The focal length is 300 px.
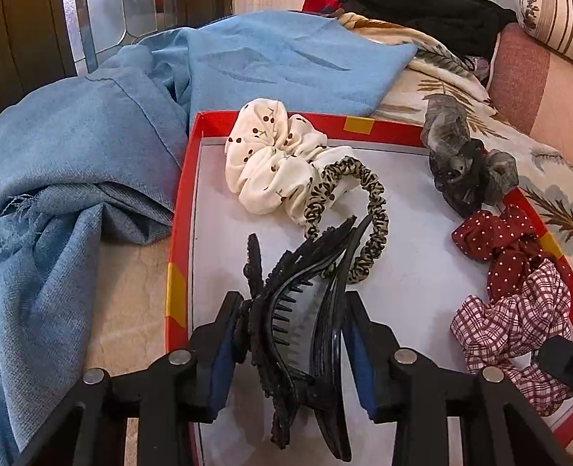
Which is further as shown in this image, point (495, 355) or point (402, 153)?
point (402, 153)

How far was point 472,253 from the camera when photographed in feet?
0.553

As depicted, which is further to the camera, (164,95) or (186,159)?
(164,95)

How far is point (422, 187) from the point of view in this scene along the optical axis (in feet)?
0.707

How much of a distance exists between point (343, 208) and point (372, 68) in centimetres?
29.5

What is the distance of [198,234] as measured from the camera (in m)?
0.164

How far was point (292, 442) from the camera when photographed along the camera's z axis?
4.07 inches

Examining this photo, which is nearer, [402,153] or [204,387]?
[204,387]

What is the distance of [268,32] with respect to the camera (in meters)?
0.424

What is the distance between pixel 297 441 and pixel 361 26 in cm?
66.3

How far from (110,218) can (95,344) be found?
2.80 inches

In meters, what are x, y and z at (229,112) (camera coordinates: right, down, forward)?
(-0.041, -0.086, 0.199)

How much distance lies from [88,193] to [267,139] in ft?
0.369

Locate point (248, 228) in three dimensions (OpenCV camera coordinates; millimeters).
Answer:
(-22, -2, 170)

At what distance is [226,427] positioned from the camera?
10.6cm

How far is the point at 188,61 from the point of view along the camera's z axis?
288 millimetres

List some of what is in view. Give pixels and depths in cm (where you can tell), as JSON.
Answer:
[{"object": "blue cloth", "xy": [77, 169], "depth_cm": 13.4}, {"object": "leopard-print hair tie", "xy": [358, 208]}, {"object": "white dotted scrunchie", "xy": [267, 155], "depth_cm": 16.7}, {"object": "red-rimmed white tray", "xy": [194, 169]}]

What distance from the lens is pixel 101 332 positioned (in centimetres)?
13.3
